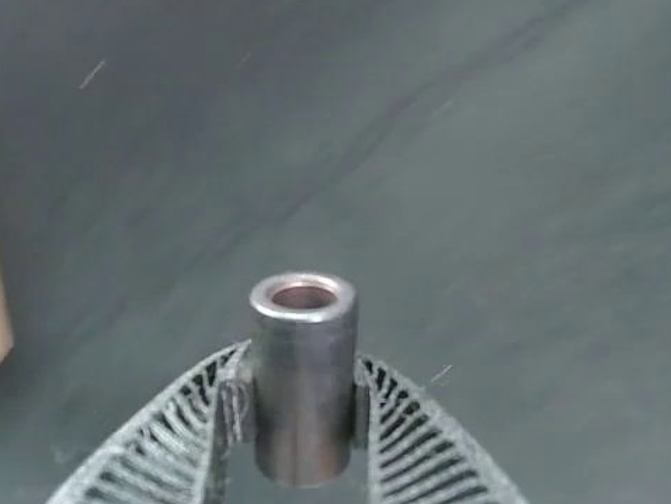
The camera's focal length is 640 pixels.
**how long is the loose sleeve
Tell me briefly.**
Lengthwise, the loose sleeve comes in at around 1.7 in.

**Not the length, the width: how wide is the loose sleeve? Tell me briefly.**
The loose sleeve has a width of 0.8 in.

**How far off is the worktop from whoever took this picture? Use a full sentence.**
The worktop has a depth from the camera of 11.3 in.

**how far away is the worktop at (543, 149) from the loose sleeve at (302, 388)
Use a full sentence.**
The loose sleeve and the worktop sit about 8.5 in from each other.

